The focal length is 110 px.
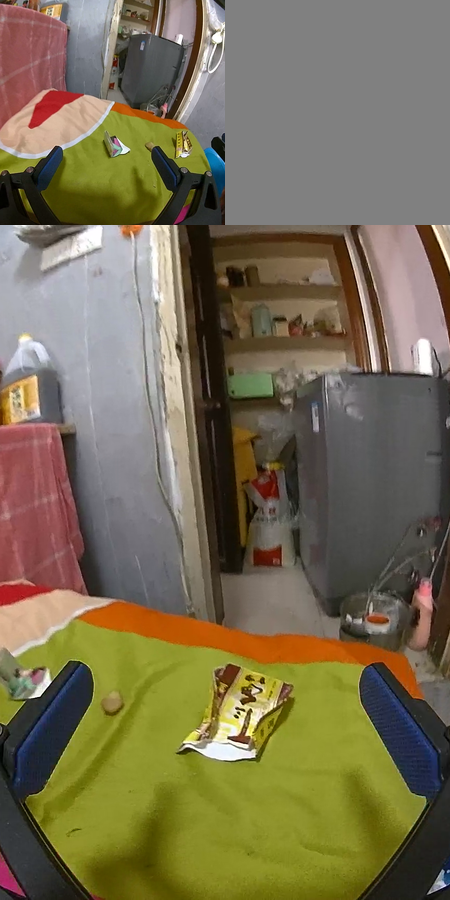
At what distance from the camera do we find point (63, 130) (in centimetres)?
15.1

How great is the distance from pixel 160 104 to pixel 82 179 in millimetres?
1157

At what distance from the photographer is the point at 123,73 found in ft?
4.639

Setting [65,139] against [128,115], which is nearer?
[65,139]

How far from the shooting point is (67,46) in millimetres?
441

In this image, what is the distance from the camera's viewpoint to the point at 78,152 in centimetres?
13.8

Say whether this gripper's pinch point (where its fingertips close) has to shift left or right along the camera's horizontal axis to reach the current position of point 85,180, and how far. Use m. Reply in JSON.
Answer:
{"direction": "left", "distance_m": 0.025}

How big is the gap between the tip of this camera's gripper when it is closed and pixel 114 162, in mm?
44

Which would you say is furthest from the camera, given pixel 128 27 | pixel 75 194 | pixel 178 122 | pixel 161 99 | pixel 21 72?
pixel 128 27

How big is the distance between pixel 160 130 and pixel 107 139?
155 millimetres

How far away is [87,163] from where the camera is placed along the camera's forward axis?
0.435ft

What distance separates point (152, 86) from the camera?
3.448 feet

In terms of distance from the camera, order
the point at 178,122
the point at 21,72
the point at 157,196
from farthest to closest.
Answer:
the point at 178,122, the point at 21,72, the point at 157,196

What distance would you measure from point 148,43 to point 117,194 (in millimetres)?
1051

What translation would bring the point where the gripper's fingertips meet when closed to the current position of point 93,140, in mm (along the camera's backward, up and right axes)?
(-39, -7, -23)

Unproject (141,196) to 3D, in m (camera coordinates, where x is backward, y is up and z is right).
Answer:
(-0.110, -0.116, 0.042)

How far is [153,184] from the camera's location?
130 mm

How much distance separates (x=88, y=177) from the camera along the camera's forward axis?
0.115m

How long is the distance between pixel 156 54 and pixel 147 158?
100.1 centimetres

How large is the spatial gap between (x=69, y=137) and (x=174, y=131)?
267mm

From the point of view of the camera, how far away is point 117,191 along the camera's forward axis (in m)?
0.110

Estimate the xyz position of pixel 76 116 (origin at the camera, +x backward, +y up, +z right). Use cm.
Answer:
(-18.9, -0.6, -6.6)

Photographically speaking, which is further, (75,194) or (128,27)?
(128,27)

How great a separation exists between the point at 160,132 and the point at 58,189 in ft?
0.776

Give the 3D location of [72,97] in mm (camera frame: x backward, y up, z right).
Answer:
(-235, 36, -93)

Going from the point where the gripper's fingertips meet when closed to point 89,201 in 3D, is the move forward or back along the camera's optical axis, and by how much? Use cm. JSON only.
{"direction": "back", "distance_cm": 4.2}

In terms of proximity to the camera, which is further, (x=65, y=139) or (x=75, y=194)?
(x=65, y=139)
